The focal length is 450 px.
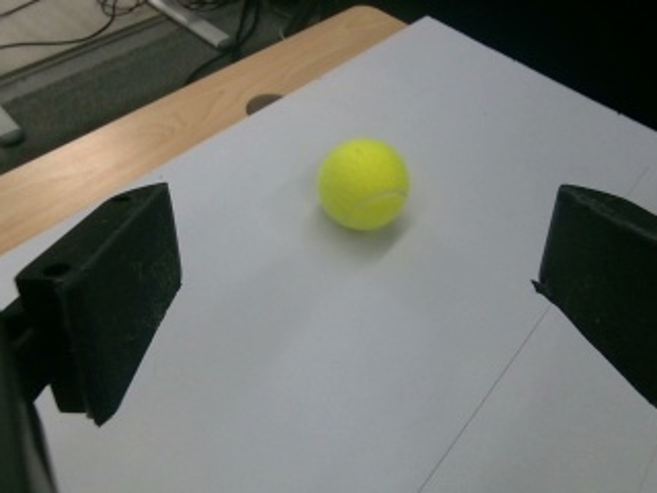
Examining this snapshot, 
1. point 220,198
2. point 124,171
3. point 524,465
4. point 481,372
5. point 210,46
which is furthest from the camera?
point 210,46

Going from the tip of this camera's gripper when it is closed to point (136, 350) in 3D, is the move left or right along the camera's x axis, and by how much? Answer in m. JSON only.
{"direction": "left", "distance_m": 0.041}

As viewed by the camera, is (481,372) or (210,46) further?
(210,46)

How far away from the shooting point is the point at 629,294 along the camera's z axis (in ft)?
0.251

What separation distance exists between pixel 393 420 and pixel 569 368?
12.6 cm

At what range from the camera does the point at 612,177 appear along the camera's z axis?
40.8 centimetres

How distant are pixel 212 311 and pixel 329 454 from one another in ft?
0.380

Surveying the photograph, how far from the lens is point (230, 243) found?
327mm

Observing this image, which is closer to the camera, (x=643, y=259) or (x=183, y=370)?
(x=643, y=259)

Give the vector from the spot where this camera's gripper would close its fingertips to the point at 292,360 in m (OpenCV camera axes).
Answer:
(-0.028, 0.076, 0.170)

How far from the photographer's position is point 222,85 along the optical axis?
0.475 metres

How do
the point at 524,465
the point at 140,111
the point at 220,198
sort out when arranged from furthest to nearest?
1. the point at 140,111
2. the point at 220,198
3. the point at 524,465

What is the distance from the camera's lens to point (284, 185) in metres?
0.365

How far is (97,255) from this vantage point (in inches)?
2.83

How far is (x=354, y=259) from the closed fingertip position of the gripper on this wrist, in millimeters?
221

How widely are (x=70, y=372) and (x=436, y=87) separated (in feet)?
1.535

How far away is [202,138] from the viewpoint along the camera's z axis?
0.426 m

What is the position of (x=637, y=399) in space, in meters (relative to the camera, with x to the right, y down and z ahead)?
(0.199, 0.098, 0.282)

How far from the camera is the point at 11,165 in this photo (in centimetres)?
125.2

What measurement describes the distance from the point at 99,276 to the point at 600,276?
89mm

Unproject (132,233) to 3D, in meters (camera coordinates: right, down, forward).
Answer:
(-0.036, -0.002, 0.082)

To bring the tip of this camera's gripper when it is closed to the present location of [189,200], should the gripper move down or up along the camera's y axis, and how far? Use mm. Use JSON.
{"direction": "up", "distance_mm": 31}

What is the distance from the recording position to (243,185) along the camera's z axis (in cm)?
36.1

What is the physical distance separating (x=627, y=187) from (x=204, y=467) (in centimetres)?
41.3

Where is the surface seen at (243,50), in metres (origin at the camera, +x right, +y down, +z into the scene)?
(-0.320, -0.737, 1.672)

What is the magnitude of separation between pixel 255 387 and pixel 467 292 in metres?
0.161

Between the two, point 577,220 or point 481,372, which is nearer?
point 577,220
